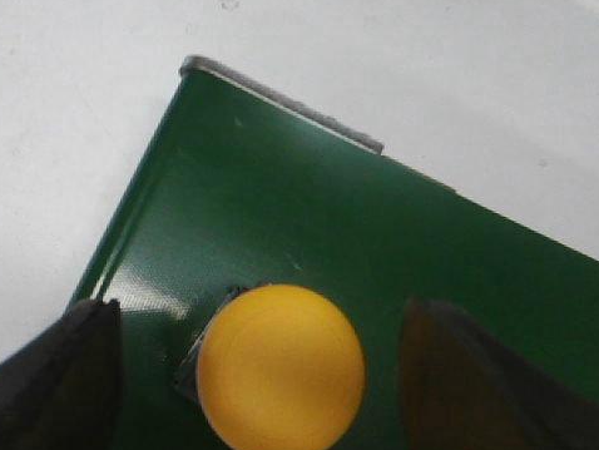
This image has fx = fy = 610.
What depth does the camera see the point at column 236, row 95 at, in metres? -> 0.221 metres
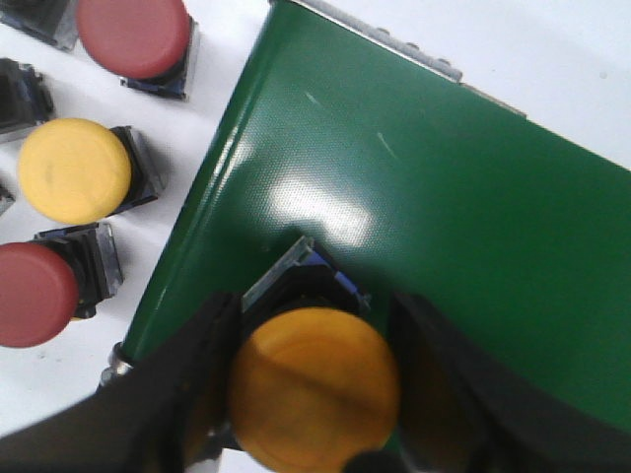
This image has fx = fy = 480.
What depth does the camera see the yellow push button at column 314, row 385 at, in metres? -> 0.101 metres
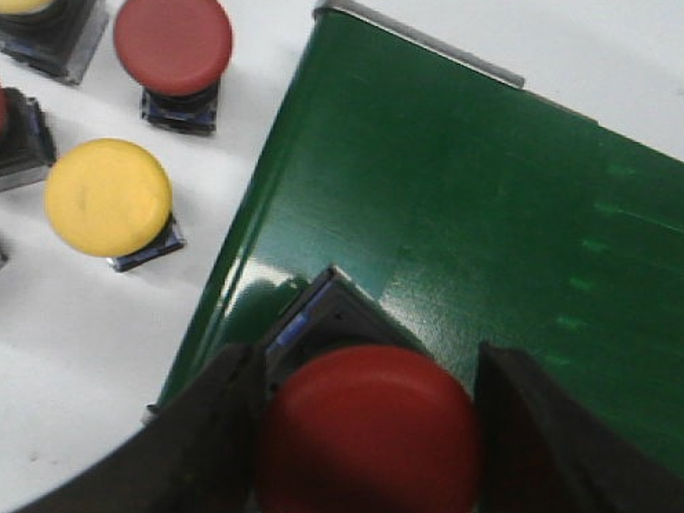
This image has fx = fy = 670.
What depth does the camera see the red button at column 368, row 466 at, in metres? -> 0.110 metres
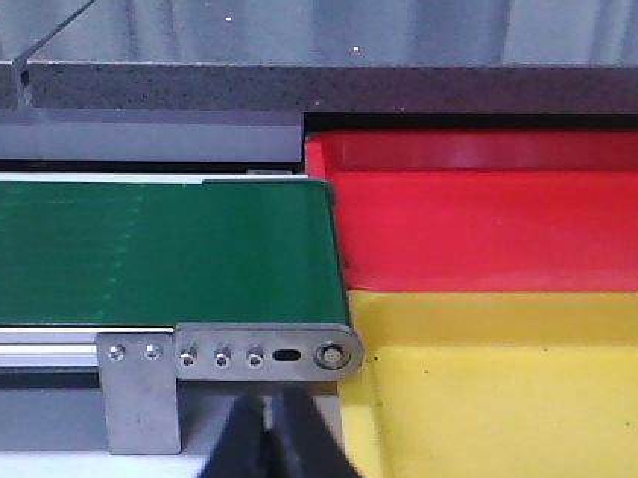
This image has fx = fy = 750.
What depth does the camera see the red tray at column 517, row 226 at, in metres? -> 0.554 metres
